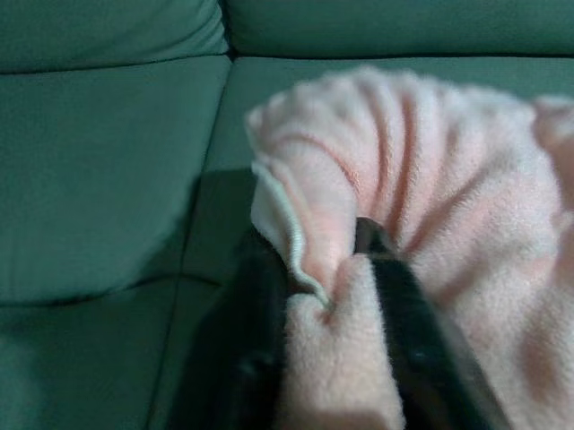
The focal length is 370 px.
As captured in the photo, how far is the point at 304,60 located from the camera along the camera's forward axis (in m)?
0.430

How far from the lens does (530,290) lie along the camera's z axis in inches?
3.09

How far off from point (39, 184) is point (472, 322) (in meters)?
0.409

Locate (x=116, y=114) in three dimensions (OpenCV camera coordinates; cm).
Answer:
(-19.0, -10.9, 39.4)

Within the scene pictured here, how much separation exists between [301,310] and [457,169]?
71mm

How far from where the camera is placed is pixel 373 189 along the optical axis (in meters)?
0.108

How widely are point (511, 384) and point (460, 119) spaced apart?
0.269 ft

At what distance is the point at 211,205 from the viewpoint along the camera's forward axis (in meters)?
0.342

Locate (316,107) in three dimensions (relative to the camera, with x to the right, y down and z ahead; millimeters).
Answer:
(8, -36, 121)

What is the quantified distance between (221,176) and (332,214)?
0.288 meters

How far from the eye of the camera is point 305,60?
43.0cm

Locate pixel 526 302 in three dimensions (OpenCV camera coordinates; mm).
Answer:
(49, 18, 76)

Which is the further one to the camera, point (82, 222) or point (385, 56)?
point (385, 56)

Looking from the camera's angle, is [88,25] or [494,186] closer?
[494,186]

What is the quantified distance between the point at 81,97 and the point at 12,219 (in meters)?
0.153

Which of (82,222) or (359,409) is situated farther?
(82,222)

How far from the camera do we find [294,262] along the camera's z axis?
68 mm

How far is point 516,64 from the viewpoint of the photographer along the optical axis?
1.292 feet

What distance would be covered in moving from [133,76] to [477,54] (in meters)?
0.388

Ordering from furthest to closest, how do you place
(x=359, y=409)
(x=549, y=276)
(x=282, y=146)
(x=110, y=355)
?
1. (x=110, y=355)
2. (x=282, y=146)
3. (x=549, y=276)
4. (x=359, y=409)

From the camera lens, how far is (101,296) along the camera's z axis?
1.030ft

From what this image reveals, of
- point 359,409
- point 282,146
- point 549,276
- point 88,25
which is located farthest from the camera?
point 88,25

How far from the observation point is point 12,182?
365 millimetres
